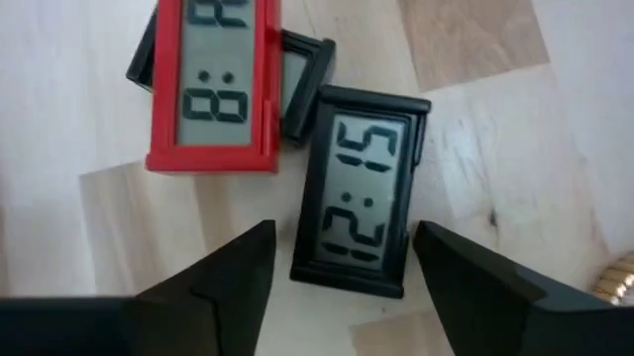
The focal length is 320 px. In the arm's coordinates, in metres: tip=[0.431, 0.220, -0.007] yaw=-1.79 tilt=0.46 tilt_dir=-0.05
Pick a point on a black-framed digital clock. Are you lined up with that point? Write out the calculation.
Black-framed digital clock: at (367, 147)
Going straight down, the gripper lands at: (347, 233)
Offset right in the image: about 0.006 m
Offset up in the image: about 0.026 m
Image right, in the arm's axes = (cos(yaw), sin(yaw)) = (cos(-1.79), sin(-1.79)) = (-0.217, -0.976)
Image up, in the arm's axes = (-sin(yaw), cos(yaw)) = (0.976, -0.217)
Move = offset right * image right + offset up * image up = 0.006 * (-0.217, -0.976) + 0.026 * (0.976, -0.217) = (0.024, -0.011) m
Goal = tip + move = (0.431, 0.220) + (0.024, -0.011) = (0.455, 0.209) m
Length of the move = sqrt(0.024^2 + (-0.011)^2) = 0.026 m
Lined up (within 0.02 m)? 0.026 >= 0.02, so no
